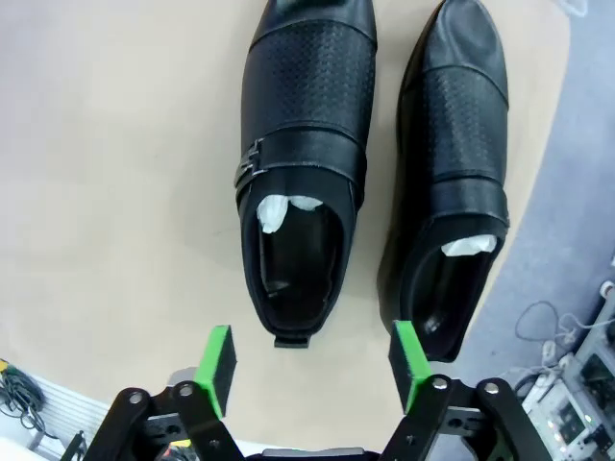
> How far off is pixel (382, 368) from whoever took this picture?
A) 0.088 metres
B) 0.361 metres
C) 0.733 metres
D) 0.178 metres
B) 0.361 metres
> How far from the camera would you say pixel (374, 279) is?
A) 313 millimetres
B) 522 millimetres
A) 313 millimetres
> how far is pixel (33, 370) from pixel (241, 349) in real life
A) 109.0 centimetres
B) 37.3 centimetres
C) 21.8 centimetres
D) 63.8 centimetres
B) 37.3 centimetres
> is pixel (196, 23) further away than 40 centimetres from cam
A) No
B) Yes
A) No
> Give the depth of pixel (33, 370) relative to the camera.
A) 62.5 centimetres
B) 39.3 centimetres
B) 39.3 centimetres
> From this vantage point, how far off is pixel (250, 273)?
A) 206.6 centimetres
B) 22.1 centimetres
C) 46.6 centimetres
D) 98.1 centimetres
B) 22.1 centimetres
